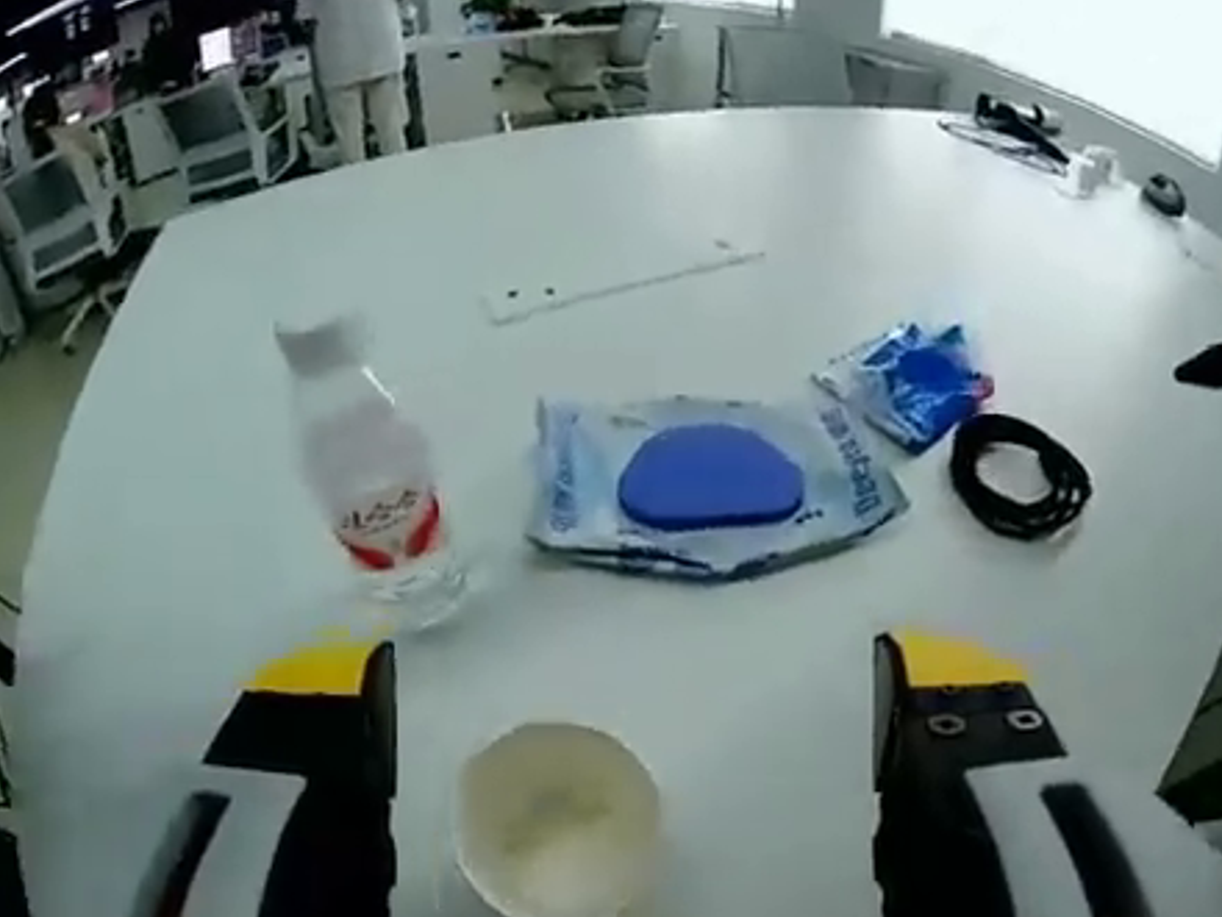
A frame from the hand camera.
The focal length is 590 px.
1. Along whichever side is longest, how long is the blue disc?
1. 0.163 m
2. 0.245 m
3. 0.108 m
3. 0.108 m
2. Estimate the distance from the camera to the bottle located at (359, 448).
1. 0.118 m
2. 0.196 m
2. 0.196 m
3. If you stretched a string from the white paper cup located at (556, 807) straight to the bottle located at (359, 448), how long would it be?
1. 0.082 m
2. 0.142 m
2. 0.142 m
